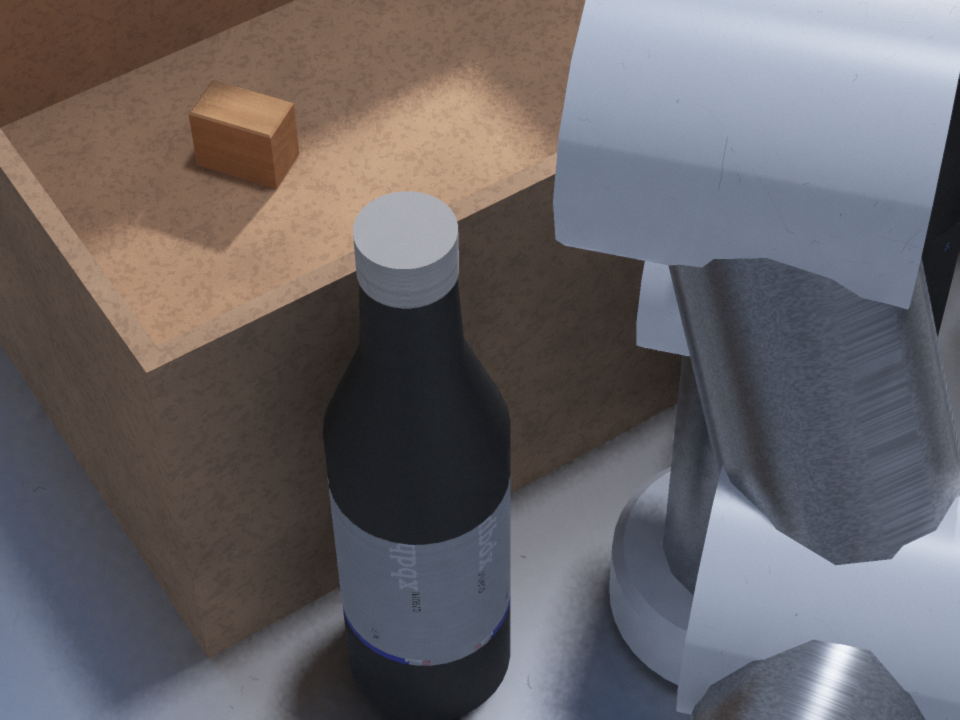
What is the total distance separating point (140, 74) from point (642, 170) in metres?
0.595

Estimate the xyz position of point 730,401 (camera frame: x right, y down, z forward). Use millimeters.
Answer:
(53, 9, 443)

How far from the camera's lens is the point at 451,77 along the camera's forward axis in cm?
96.7

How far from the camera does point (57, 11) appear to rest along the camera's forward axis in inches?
36.34

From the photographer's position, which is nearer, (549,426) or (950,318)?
(549,426)

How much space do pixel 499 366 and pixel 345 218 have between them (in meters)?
0.180

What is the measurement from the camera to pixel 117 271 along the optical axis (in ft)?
2.937

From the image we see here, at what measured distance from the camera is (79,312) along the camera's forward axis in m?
0.697

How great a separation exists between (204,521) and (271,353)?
76 mm

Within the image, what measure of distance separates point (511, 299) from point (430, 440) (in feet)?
0.343

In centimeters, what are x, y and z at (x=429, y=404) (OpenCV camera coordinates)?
(-1.5, 1.3, 63.6)

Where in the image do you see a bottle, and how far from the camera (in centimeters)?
[419,476], 64.9 centimeters

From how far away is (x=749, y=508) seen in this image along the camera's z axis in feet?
1.476

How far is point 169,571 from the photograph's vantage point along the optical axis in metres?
0.769

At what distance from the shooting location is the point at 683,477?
71.2 cm

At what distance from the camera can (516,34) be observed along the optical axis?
0.984m

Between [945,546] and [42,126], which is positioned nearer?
[945,546]

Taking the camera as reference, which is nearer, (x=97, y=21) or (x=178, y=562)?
(x=178, y=562)
